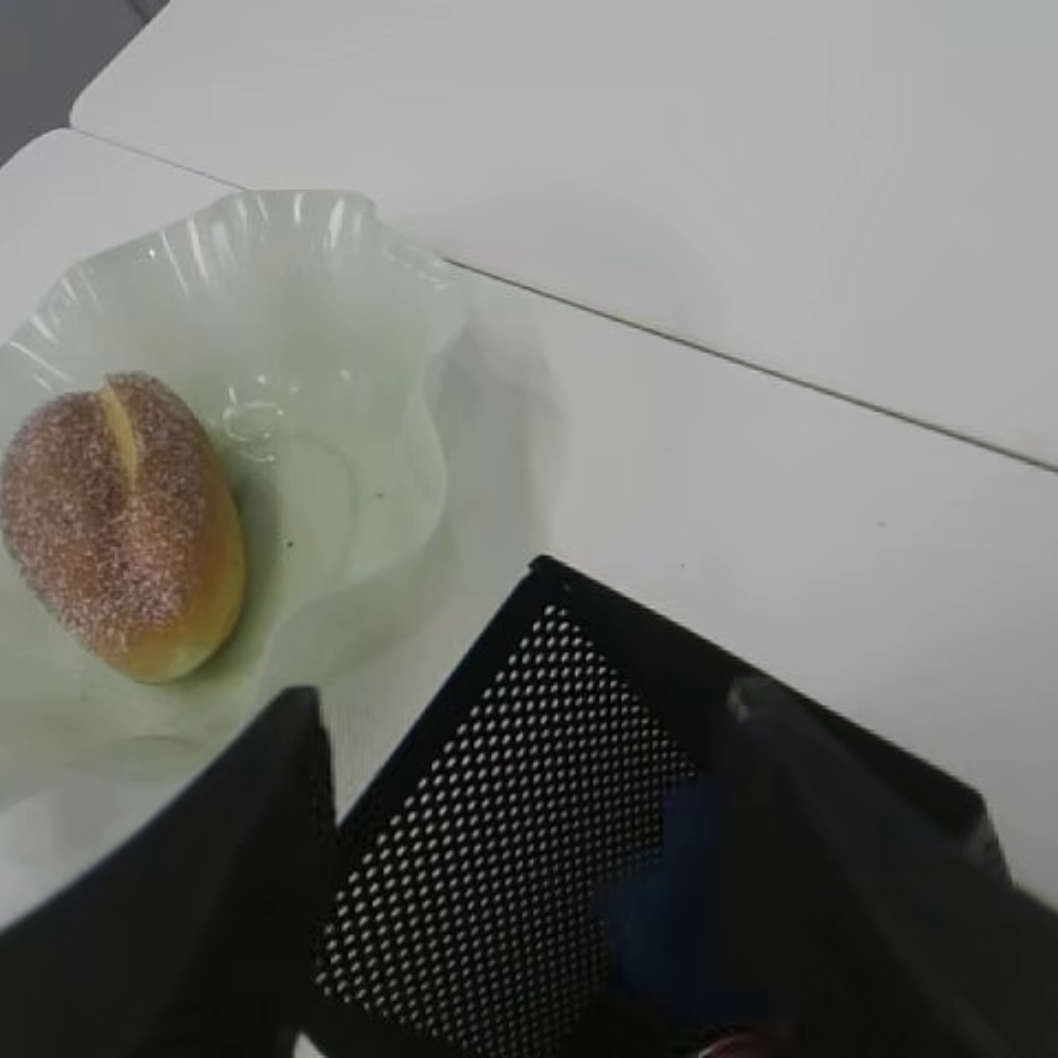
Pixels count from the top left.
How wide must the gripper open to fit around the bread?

64 mm

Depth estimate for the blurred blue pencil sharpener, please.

208 mm

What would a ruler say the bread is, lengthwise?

94 mm

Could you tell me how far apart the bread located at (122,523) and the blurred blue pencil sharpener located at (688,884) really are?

186 mm

